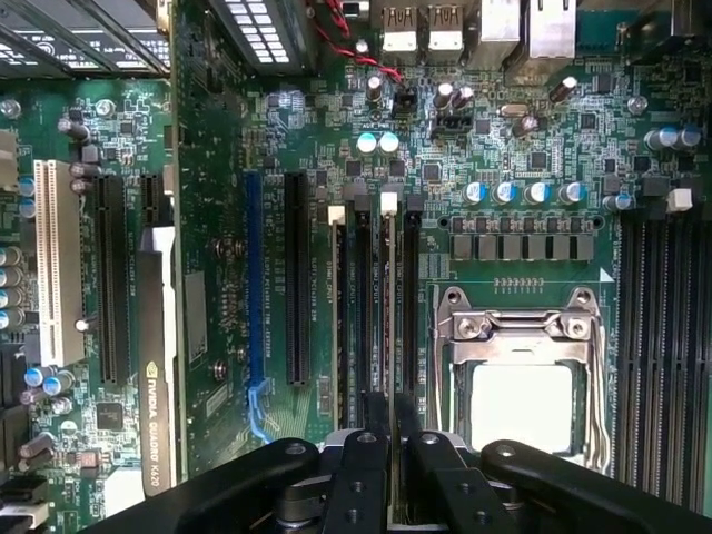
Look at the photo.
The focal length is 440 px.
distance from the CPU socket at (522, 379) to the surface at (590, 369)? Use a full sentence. The 3D distance between the CPU socket at (522, 379) and the surface at (590, 369) comes to 3.0cm.
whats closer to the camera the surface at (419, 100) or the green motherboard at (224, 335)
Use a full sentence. Between the surface at (419, 100) and the green motherboard at (224, 335), the one that comes first in depth is the green motherboard at (224, 335).
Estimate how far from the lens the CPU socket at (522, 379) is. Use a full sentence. The distance between the lens and the CPU socket at (522, 379) is 18.5cm.
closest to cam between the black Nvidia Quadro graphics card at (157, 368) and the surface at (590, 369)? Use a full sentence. From the camera's viewpoint, the closer of the black Nvidia Quadro graphics card at (157, 368) and the surface at (590, 369) is the black Nvidia Quadro graphics card at (157, 368).
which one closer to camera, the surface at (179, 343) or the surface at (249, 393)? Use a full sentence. Checking the surface at (179, 343) against the surface at (249, 393), the one with less depth is the surface at (179, 343).
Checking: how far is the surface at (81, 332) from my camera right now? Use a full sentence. The camera is separated from the surface at (81, 332) by 18.9cm.
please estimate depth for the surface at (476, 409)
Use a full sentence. The distance between the lens and the surface at (476, 409) is 18.6cm.
